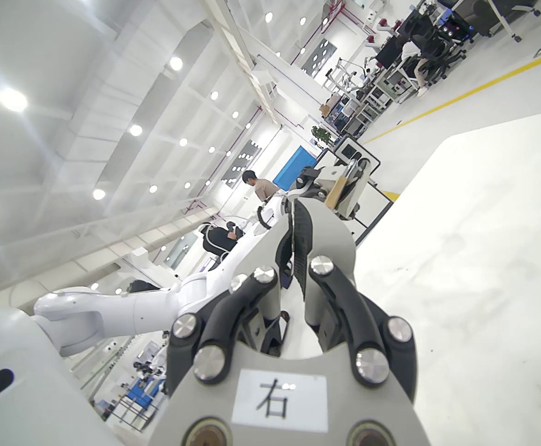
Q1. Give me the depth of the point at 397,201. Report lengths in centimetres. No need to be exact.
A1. 57 centimetres.

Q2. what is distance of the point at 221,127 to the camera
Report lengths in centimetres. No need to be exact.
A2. 550 centimetres.

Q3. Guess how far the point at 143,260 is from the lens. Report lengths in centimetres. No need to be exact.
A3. 532 centimetres.

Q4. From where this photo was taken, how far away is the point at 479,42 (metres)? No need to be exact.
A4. 2.67 metres.

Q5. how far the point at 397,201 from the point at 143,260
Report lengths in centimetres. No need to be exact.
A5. 588 centimetres.

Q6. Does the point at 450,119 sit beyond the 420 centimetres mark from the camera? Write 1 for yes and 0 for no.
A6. 0

